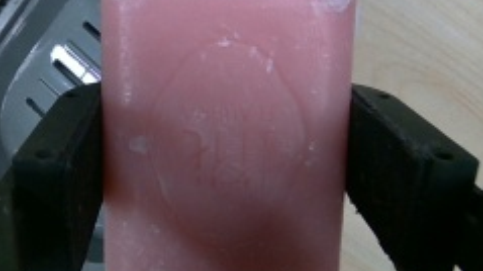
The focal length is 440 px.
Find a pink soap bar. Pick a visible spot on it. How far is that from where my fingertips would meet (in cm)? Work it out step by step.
Where the fingertips would meet: at (219, 112), depth ≈ 11.2 cm
Pink soap bar: at (229, 21), depth ≈ 8.0 cm
Forward = object depth − fingertip depth = 8.0 − 11.2 = -3.2 cm
Right of the fingertips ≈ -0.1 cm
Down from the fingertips ≈ -1.8 cm
Straight-line distance = √(forward² + right² + down²) = √((-3.2)² + (-0.1)² + (-1.8)²) = 3.7 cm
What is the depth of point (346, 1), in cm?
8.0
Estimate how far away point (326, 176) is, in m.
0.09
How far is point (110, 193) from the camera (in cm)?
8.8
